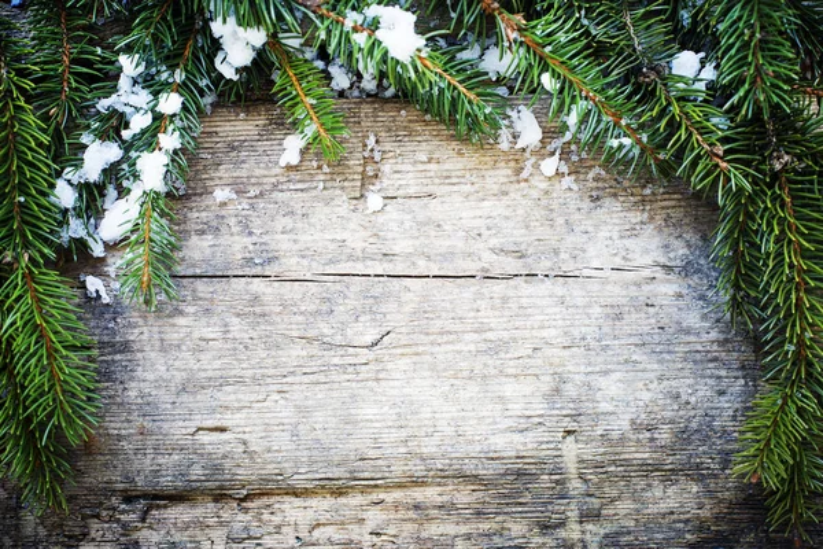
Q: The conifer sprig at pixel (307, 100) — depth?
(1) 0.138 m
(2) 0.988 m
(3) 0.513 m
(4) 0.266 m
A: 3
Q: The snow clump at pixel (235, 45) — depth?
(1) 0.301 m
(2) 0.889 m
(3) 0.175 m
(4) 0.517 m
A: 4
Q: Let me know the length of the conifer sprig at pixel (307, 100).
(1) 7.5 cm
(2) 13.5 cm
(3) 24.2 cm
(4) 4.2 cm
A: 1
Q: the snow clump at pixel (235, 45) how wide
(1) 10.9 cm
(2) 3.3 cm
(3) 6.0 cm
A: 2
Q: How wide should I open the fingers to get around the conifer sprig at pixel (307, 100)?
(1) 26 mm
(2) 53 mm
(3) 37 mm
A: 1
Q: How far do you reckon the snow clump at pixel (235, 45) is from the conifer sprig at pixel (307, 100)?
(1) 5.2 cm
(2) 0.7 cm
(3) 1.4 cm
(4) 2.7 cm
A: 1
